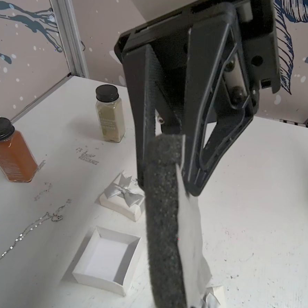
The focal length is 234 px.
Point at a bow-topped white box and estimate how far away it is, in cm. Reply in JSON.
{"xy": [121, 195], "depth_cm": 40.5}
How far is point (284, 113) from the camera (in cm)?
68.5
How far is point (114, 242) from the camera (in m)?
0.370
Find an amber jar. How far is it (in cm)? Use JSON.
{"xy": [9, 150], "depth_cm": 38.2}
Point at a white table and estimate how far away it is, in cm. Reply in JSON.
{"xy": [263, 197], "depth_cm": 44.8}
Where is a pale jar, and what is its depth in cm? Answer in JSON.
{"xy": [110, 114], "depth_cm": 47.2}
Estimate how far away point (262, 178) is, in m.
0.478
